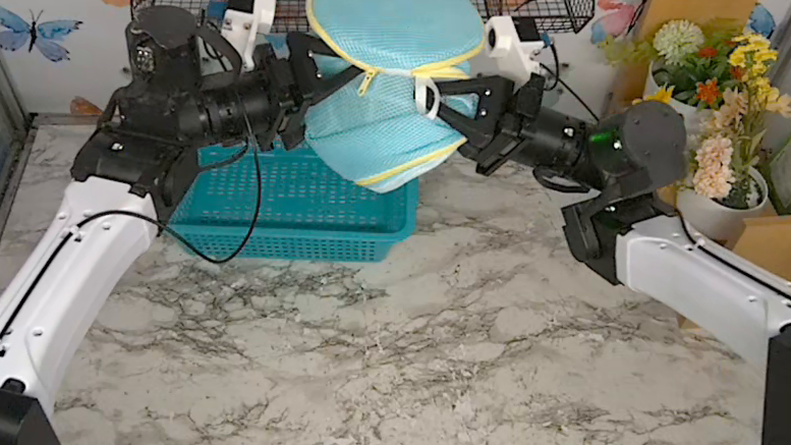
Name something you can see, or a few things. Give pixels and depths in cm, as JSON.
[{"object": "large white flower pot", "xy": [701, 53], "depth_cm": 99.4}]
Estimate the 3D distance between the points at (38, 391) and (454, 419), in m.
0.58
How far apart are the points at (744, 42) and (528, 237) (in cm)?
37.6
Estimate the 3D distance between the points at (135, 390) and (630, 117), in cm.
66.0
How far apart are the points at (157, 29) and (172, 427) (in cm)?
51.6
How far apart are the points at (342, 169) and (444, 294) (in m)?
0.38
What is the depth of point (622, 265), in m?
0.66
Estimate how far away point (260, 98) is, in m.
0.67
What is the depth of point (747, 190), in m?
0.97
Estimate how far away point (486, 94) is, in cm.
68.7
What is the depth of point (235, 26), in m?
0.72
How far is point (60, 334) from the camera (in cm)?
49.3
